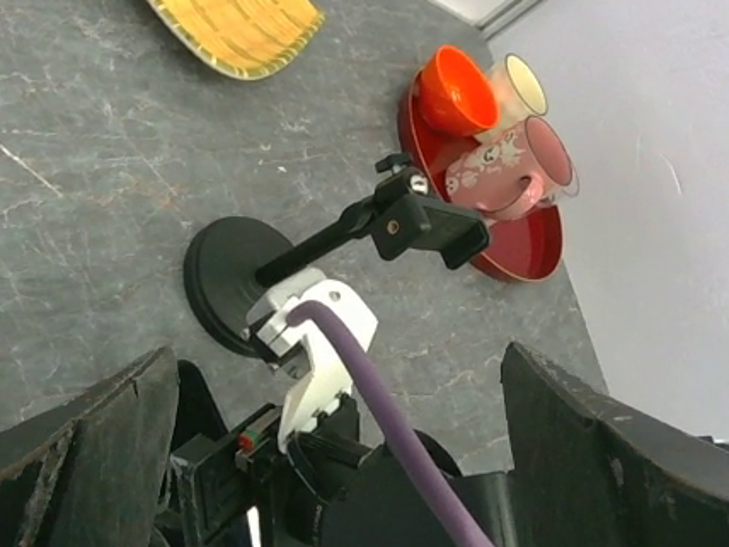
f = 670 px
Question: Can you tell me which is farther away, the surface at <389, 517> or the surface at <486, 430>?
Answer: The surface at <486, 430>.

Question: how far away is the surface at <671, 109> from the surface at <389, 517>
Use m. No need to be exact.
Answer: 0.84 m

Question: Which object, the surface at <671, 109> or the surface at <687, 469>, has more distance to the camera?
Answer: That would be the surface at <671, 109>.

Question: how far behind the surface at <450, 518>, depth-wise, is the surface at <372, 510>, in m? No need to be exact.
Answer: Roughly 0.03 m farther from the camera.

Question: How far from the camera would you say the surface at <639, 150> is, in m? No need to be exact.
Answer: That's 0.92 m.

